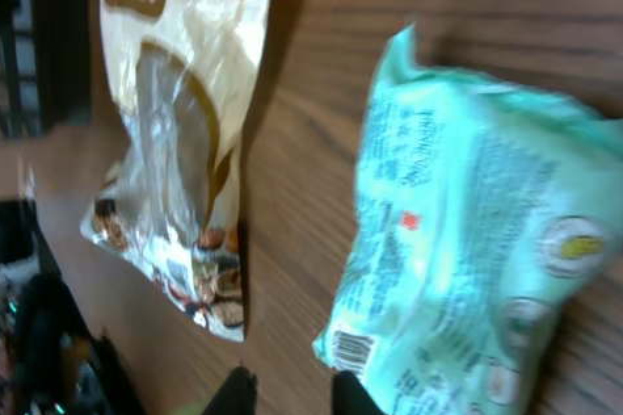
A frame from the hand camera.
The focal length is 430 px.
Is it true that the barcode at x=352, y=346 is more than 1.2 centimetres off the gripper's pointing axis? Write 1 for yes and 0 for no.
1
which direction does the snack bag at x=512, y=185 need to be dragged to reach the barcode, right or left?
left
To be placed on the barcode, does the snack bag at x=512, y=185 have to go down or up in the frame?
down
Tell me whether the barcode has to head closer to the camera or farther from the camera to reach the snack bag at x=512, y=185.
closer
